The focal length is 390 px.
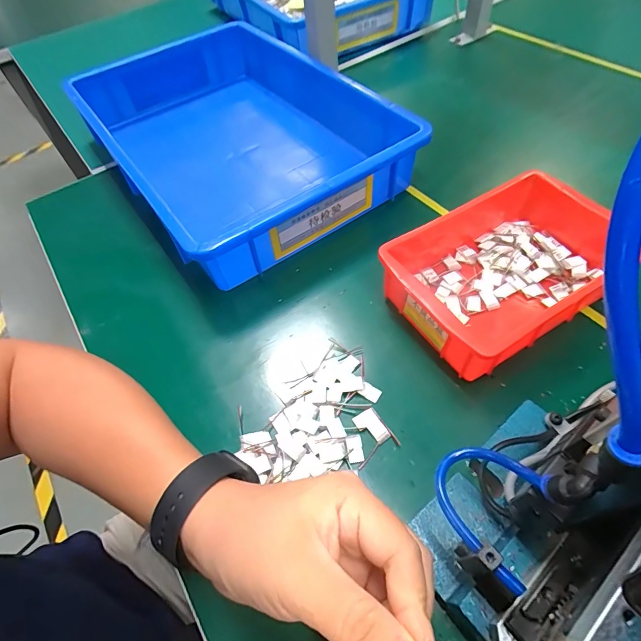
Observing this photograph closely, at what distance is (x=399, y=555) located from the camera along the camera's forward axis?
179 mm

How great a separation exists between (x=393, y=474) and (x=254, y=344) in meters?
0.166

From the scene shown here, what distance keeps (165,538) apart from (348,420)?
0.153 meters

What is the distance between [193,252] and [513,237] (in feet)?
1.031

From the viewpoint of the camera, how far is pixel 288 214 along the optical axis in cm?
35.6

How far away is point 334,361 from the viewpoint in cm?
34.6

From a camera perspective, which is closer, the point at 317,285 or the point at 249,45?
the point at 317,285

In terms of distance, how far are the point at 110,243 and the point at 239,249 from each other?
187mm

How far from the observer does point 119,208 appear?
47.5 centimetres

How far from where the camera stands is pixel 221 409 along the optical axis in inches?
12.89

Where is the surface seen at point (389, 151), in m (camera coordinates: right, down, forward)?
(0.070, -0.173, 0.397)

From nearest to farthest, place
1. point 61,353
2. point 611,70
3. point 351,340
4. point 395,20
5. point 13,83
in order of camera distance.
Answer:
point 61,353 → point 351,340 → point 611,70 → point 395,20 → point 13,83

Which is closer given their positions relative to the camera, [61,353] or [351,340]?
[61,353]

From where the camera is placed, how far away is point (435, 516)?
25.9cm

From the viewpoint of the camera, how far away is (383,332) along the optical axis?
362 mm

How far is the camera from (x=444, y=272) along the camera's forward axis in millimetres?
384

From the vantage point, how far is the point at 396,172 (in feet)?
1.396

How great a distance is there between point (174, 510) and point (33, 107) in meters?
1.062

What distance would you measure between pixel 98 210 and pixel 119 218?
0.029 m

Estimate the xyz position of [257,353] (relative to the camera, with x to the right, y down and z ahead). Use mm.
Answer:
(-58, 30, 358)

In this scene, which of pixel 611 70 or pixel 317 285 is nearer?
pixel 317 285

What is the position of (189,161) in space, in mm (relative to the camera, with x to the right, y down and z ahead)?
(-186, -225, 553)

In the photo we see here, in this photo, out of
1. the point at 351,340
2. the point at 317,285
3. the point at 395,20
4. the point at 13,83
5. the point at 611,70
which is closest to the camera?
the point at 351,340
